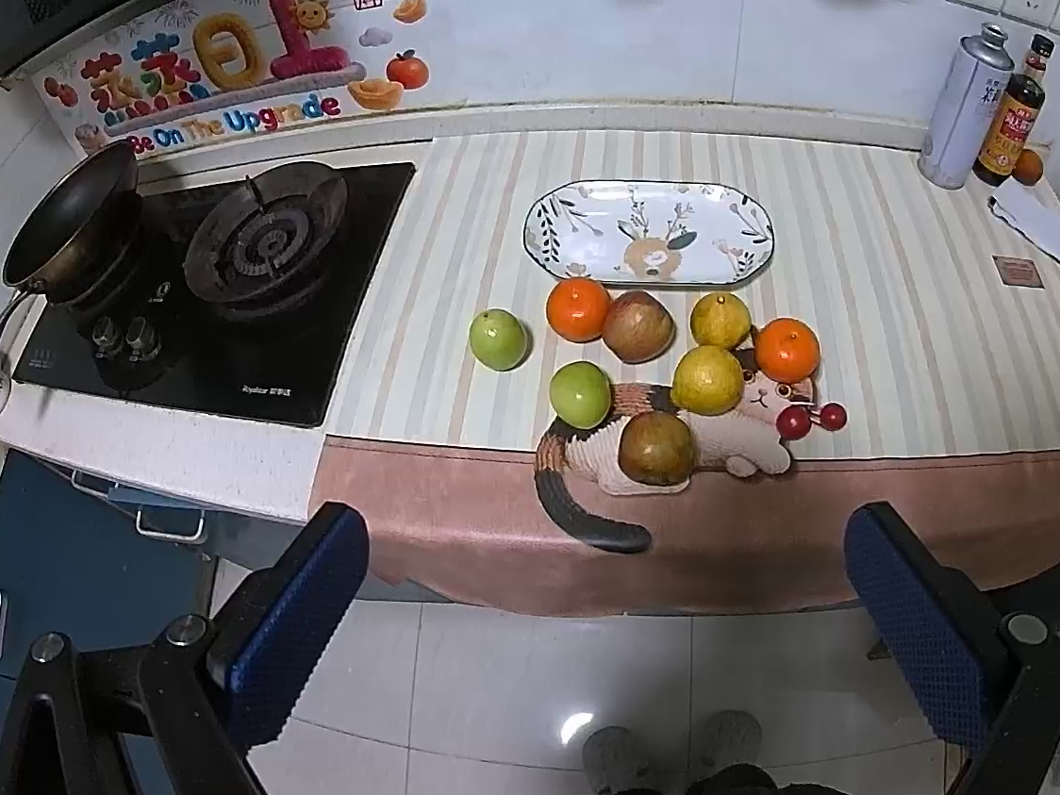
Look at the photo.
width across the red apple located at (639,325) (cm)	6.6
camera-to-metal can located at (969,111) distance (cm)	59.4
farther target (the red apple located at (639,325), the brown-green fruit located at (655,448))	red apple
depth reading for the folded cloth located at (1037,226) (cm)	64.3
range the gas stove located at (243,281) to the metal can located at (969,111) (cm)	94.5
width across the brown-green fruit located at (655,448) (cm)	6.1
